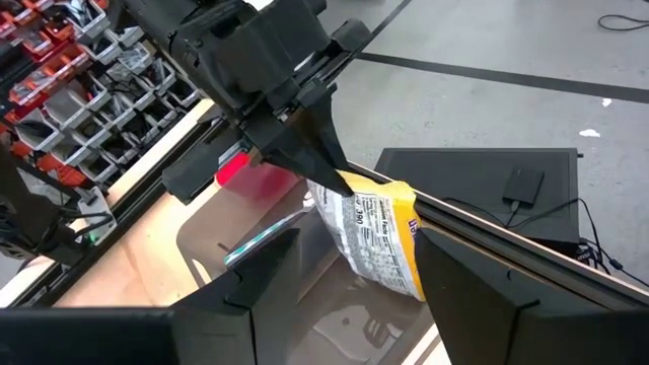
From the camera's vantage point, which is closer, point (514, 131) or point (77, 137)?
point (514, 131)

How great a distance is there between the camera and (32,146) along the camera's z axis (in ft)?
5.758

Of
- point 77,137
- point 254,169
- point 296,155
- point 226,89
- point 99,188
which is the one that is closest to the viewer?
point 226,89

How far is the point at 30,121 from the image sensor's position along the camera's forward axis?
1753mm

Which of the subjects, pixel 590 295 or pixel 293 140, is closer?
pixel 293 140

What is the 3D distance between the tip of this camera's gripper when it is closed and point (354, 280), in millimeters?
263

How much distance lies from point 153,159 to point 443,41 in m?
1.804

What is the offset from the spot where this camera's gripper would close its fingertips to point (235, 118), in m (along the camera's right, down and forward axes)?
(-0.069, -0.061, 0.101)

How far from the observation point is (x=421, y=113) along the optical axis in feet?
5.444

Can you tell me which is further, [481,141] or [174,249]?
[481,141]

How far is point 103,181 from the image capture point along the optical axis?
79.32 inches

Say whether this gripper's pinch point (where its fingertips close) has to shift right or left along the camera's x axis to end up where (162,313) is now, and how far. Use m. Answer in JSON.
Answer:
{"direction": "left", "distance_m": 0.028}

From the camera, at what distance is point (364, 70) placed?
2089 millimetres

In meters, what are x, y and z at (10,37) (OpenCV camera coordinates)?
(-1.519, -0.711, 1.567)

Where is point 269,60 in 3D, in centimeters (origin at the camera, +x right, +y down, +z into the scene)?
(-2.9, -6.3, 16.6)

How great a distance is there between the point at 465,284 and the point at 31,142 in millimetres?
2363

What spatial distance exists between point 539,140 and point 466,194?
0.786 m

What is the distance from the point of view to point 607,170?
3.696ft

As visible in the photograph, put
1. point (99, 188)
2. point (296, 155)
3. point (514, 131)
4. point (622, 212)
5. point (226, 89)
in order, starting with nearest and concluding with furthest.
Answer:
point (226, 89), point (296, 155), point (99, 188), point (622, 212), point (514, 131)

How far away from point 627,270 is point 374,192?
1134mm

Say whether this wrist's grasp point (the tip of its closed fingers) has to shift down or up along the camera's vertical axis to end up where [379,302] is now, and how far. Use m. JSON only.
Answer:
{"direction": "down", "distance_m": 0.101}

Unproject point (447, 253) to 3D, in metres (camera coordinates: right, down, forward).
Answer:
(0.031, 0.018, 0.083)

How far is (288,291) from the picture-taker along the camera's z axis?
0.275 ft

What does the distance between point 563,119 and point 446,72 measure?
642 mm

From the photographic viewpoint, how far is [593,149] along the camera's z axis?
1.190m

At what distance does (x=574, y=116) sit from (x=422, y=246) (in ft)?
5.149

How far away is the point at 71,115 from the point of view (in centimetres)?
181.8
